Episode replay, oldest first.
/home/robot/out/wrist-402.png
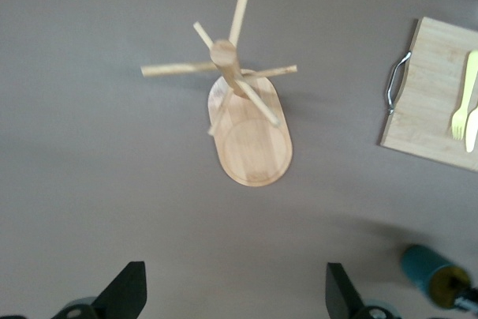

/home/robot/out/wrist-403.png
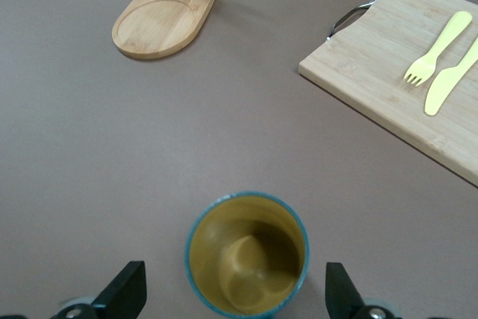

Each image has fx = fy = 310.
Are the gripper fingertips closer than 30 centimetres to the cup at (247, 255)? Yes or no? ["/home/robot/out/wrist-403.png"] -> yes
